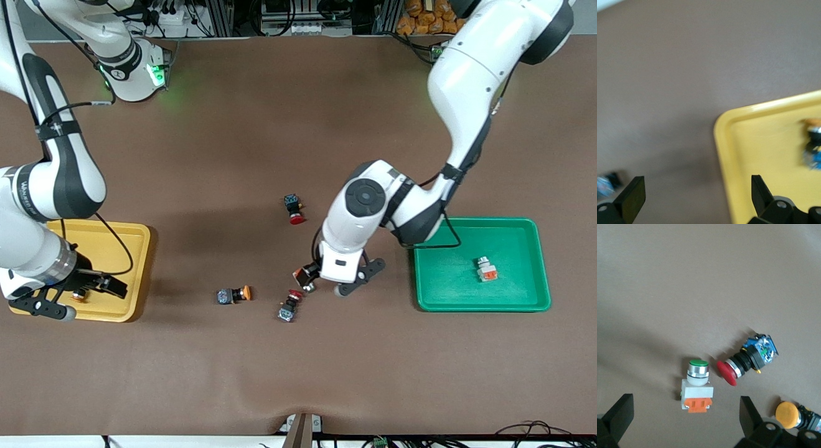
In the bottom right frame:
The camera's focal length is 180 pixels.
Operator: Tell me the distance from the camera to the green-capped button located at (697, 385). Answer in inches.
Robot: Approx. 8.8 inches
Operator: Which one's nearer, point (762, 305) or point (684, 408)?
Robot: Point (684, 408)
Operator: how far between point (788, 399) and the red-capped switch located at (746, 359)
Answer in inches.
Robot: Approx. 4.9 inches
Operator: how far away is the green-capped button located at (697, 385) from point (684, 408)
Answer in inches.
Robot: Approx. 1.4 inches
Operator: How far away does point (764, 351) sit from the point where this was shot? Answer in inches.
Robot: Approx. 9.5 inches
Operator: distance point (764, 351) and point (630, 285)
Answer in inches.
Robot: Approx. 7.4 inches
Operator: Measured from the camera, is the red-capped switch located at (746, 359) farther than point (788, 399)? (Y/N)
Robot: N
